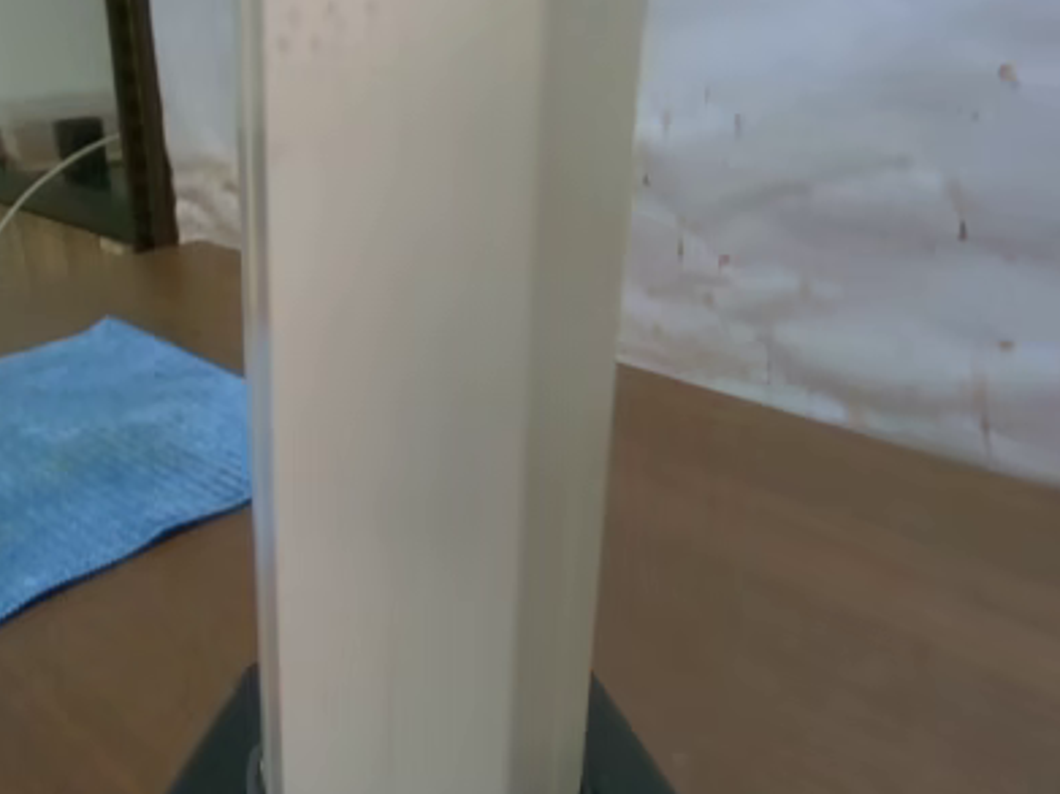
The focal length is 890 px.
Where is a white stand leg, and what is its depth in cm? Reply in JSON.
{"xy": [443, 39], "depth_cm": 5.0}
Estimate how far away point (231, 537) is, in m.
0.406
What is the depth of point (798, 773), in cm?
27.2
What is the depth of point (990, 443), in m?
0.423
